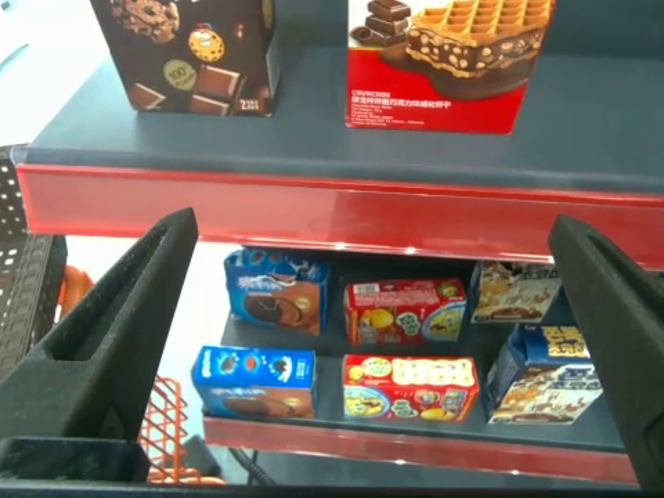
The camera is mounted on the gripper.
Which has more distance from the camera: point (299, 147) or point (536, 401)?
point (536, 401)
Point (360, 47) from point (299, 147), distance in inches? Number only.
2.3
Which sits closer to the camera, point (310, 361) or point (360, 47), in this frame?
point (360, 47)
